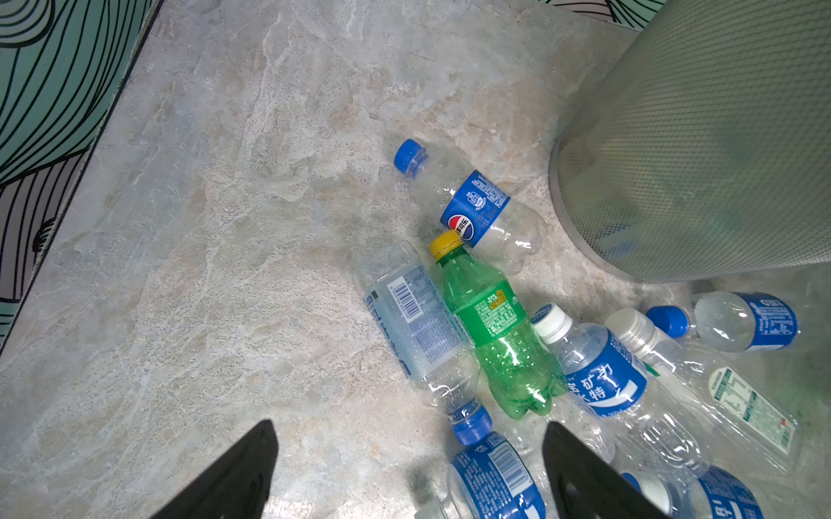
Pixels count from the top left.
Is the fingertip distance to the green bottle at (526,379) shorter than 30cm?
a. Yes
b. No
a
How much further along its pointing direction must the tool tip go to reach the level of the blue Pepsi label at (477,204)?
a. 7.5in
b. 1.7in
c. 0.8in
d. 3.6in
a
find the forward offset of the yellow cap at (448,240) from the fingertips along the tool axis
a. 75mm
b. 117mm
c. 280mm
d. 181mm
d
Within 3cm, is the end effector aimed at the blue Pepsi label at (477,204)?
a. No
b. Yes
a
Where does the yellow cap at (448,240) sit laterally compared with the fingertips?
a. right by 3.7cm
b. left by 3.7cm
a
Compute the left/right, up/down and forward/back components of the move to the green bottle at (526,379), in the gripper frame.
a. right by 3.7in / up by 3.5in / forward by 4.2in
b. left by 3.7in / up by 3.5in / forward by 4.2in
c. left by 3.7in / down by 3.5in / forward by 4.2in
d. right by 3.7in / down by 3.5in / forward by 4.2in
d
